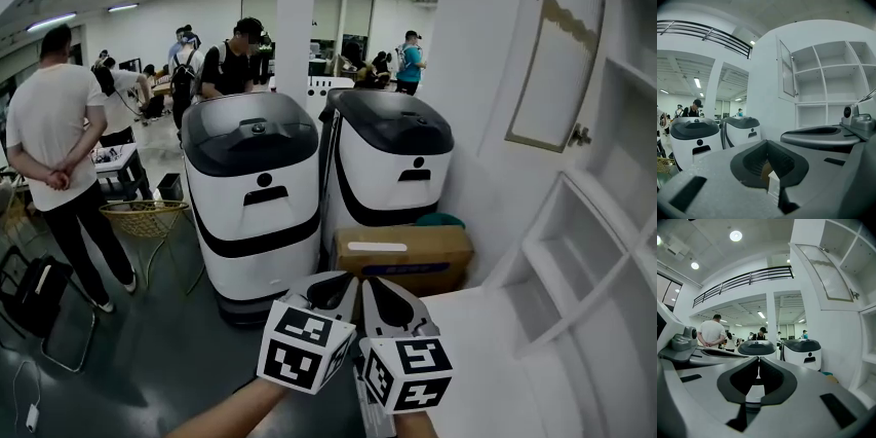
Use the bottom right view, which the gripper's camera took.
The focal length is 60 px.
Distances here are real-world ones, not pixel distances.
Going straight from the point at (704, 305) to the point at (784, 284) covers 3.59 metres.
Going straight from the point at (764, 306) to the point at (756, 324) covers 2.29 metres.
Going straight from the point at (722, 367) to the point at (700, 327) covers 1.85 metres.
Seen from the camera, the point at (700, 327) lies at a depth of 1.12 metres.
